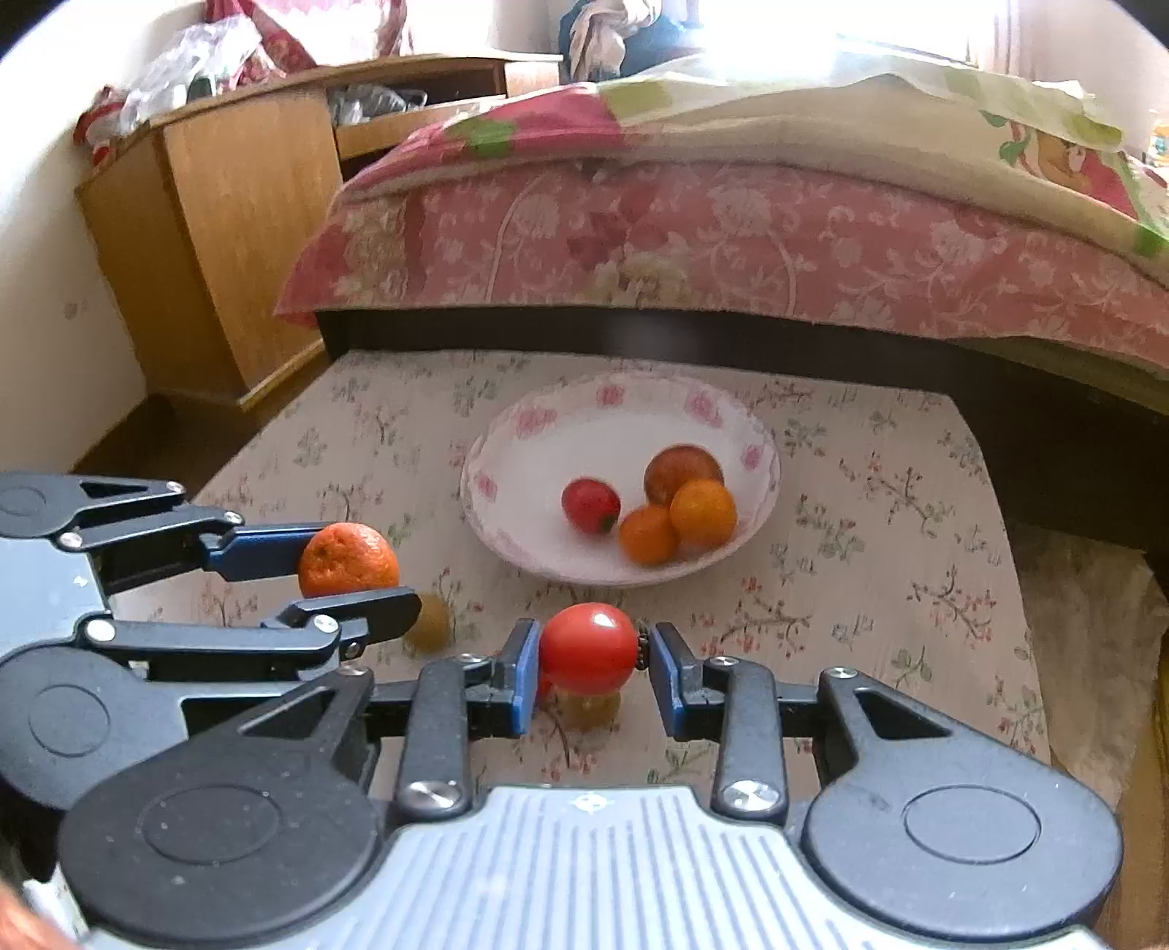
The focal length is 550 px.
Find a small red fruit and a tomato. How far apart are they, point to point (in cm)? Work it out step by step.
Small red fruit: at (590, 503), depth: about 28.7 cm
Tomato: at (590, 641), depth: about 13.4 cm
Difference in the image plane: about 3.6 cm
Depth difference = 28.7 - 13.4 = 15.3 cm
Distance = sqrt(difference in the image plane^2 + depth difference^2) = sqrt(3.6^2 + 15.3^2) = 15.7 cm
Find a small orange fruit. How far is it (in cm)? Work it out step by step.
Location: (703, 516)
Edge pixels: (703, 479), (703, 547)
Apparent size = 547 - 479 = 68 px
Physical size: about 3.2 cm
Distance = focal length * physical size / apparent size = 550 * 3.2 / 68 = 25.9 cm
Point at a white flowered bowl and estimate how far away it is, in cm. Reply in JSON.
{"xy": [598, 427], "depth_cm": 36.4}
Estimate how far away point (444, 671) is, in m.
0.09
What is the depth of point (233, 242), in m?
0.65
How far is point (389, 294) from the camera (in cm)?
46.0
